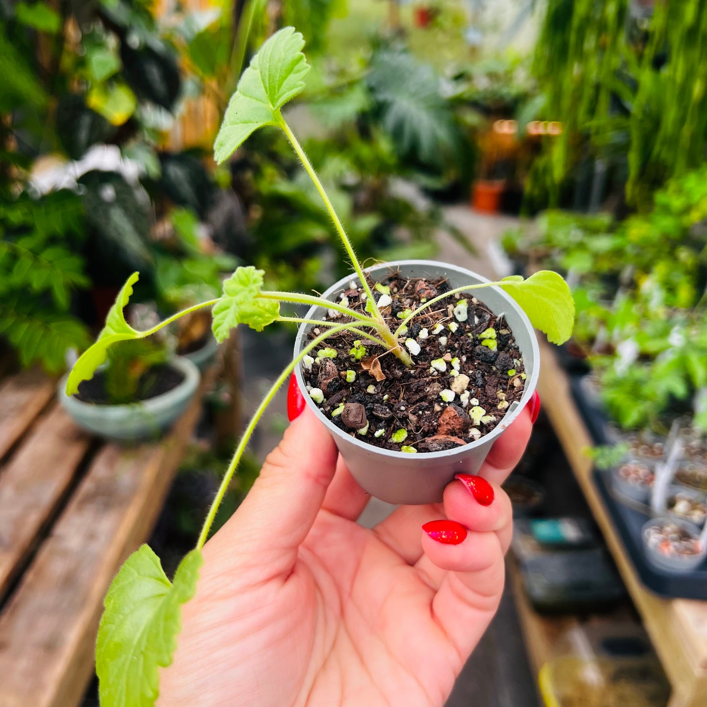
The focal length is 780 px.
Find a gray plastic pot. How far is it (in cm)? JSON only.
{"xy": [426, 466], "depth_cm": 20.6}
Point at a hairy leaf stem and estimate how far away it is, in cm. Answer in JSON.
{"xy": [252, 427], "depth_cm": 19.1}
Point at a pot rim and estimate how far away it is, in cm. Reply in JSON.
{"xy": [425, 454], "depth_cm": 19.6}
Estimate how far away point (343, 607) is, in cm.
27.1
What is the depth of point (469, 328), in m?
0.226
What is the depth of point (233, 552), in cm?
23.0
